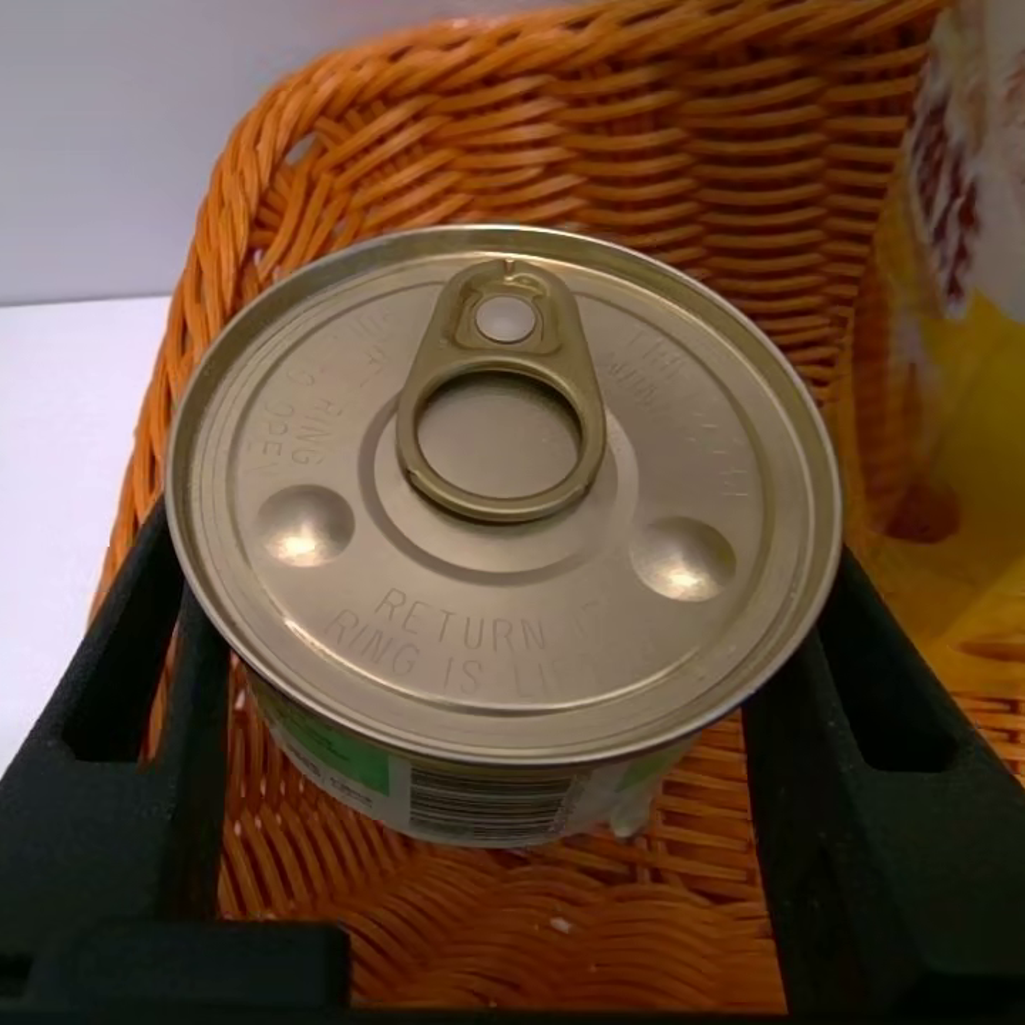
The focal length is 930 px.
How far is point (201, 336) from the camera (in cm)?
17.2
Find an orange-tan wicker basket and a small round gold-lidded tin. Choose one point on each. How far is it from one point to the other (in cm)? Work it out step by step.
Orange-tan wicker basket: pixel (671, 125), depth ≈ 18.2 cm
Small round gold-lidded tin: pixel (506, 467), depth ≈ 9.6 cm
Gap across the image ≈ 8.4 cm
Depth gap = 18.2 − 9.6 = 8.6 cm
Distance = √(gap across the image² + depth gap²) = √(8.4² + 8.6²) = 12.0 cm
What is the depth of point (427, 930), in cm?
17.0
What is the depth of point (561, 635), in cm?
8.8
